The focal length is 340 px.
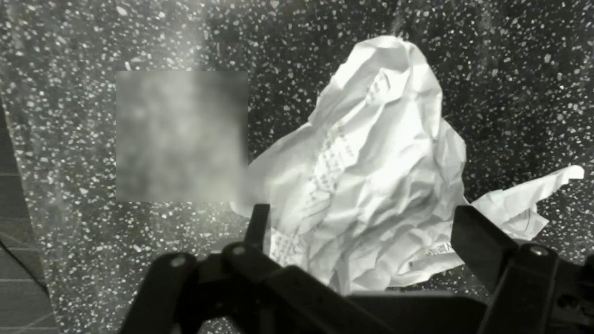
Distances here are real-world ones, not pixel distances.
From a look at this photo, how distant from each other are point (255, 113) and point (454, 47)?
10.6 cm

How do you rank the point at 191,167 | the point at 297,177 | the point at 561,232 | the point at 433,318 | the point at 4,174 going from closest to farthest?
1. the point at 433,318
2. the point at 297,177
3. the point at 191,167
4. the point at 561,232
5. the point at 4,174

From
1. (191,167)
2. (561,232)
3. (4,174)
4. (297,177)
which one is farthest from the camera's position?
(4,174)

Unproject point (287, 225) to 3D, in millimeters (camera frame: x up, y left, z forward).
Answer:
(-28, 6, 167)

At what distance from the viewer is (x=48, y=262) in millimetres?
205

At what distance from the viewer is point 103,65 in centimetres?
16.8

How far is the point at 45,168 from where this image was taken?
185 millimetres

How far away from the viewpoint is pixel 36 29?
0.531 ft

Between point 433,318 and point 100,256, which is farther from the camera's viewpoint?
point 100,256

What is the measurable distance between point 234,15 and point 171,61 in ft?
0.127

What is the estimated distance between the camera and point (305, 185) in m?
0.164

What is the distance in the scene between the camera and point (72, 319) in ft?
0.719

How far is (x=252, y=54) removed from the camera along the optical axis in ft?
0.553

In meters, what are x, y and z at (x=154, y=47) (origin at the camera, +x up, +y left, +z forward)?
(0.060, 0.070, 0.166)

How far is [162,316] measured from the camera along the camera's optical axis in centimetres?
8.0

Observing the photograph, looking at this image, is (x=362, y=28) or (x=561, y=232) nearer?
(x=362, y=28)

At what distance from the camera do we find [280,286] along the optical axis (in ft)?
0.282

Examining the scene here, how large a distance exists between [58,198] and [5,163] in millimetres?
1195

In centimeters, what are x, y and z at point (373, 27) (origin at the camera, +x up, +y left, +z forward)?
(6.9, -3.6, 16.6)

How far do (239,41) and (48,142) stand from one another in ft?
0.377

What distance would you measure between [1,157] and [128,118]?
123.6cm

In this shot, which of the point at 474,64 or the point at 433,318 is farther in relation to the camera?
the point at 474,64

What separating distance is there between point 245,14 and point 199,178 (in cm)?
8.9
